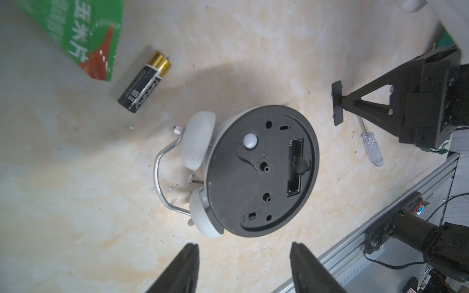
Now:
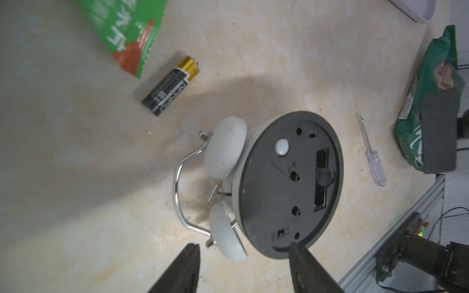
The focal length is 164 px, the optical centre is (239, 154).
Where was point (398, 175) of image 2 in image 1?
[400, 155]
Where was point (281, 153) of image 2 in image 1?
[250, 146]
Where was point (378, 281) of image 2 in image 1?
[365, 254]
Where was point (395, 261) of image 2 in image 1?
[385, 237]
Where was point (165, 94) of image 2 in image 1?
[138, 92]
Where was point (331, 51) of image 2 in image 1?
[324, 26]
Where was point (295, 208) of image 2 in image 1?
[266, 194]
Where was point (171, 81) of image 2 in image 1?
[143, 79]
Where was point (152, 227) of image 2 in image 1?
[143, 207]
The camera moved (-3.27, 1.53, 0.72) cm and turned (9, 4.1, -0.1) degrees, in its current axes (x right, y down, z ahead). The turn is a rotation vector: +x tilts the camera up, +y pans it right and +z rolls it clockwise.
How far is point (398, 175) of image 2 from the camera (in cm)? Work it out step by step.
Same point in image 1: (400, 155)
Lens distortion: small
With the camera's turn undone = (400, 155) rotated by (-9, -4.1, 0.1) degrees = (380, 180)
Shift in x = 380 - 398 = -18 px
Pixels from centre = 380 - 239 = 141 px
Depth = (focal length * move right - pixels from centre * move ahead) / shift = (164 * (-3.27) - 141 * 0.72) / (-18) = (-536.28 - 101.52) / (-18) = -637.8 / (-18) = 35.4 cm
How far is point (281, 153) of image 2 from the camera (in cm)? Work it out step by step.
Same point in image 1: (250, 146)
Lens distortion: small
With the camera's turn undone = (250, 146) rotated by (-9, -4.1, 0.1) degrees = (238, 172)
Shift in x = 238 - 281 = -43 px
Pixels from centre = 238 - 239 = -1 px
Depth = (focal length * move right - pixels from centre * move ahead) / shift = (164 * (-3.27) - (-1) * 0.72) / (-43) = (-536.28 - (-0.72)) / (-43) = -535.56 / (-43) = 12.5 cm
